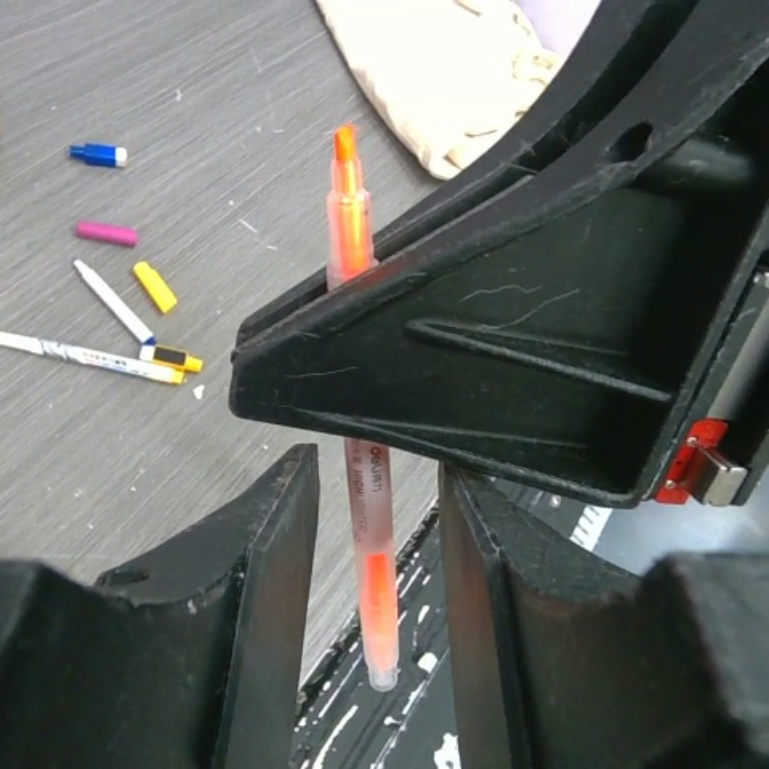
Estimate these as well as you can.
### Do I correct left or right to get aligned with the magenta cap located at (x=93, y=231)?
Left!

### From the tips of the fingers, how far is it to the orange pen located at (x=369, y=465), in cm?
About 1.2cm straight-line.

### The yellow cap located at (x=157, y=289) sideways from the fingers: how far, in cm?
Best guess: 16.8cm to the left.

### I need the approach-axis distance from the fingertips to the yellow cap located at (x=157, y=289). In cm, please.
26.9cm or so.

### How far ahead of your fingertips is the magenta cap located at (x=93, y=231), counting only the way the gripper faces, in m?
Roughly 0.300m ahead of the tips.

